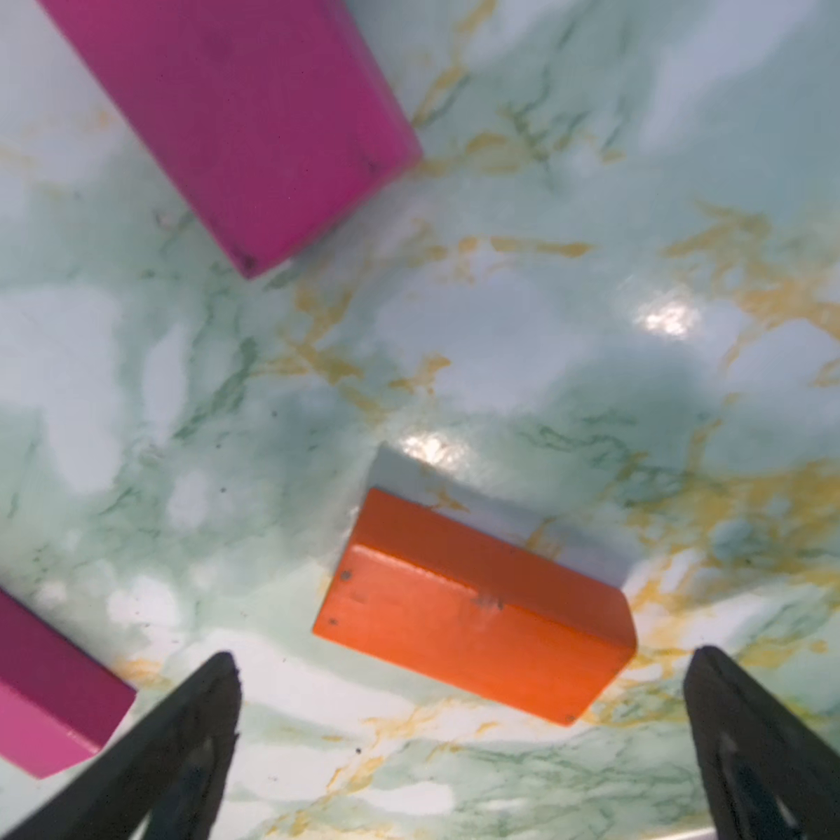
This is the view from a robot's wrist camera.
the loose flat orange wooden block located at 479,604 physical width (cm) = 3.1
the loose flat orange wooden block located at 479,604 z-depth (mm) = 90
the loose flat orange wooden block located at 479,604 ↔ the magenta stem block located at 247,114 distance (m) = 0.082
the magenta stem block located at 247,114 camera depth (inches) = 2.3
